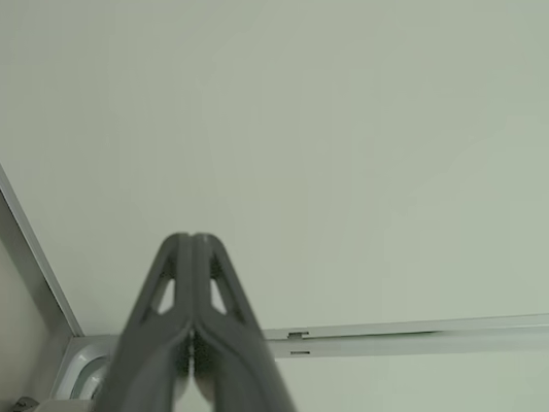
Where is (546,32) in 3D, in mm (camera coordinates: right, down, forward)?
(275, -177, 579)

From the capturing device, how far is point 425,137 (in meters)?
0.659

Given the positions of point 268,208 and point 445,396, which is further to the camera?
point 445,396

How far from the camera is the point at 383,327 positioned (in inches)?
34.35

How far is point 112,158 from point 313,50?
288mm

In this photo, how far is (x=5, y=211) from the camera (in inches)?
30.67

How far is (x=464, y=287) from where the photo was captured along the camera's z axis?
0.816 meters

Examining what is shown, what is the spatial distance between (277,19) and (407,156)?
0.239 meters

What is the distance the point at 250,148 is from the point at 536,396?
0.690m

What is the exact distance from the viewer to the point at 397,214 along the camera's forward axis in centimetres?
73.1

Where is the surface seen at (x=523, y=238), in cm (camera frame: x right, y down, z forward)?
(33.2, 4.5, 75.6)

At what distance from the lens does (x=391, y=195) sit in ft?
2.334

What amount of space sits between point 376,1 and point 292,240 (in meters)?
0.338

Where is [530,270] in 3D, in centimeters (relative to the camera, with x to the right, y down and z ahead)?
(35.9, 9.3, 79.3)

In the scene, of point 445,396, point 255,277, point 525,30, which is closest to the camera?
point 525,30

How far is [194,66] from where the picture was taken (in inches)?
23.36

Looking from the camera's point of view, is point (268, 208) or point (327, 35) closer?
point (327, 35)

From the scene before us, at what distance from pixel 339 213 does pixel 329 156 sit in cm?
9.4

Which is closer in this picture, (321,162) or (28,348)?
(321,162)

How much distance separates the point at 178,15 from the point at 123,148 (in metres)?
0.189

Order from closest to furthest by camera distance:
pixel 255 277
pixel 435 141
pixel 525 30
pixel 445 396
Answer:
pixel 525 30 < pixel 435 141 < pixel 255 277 < pixel 445 396

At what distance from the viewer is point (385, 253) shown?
0.774 metres

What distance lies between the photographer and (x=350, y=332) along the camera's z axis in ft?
2.899
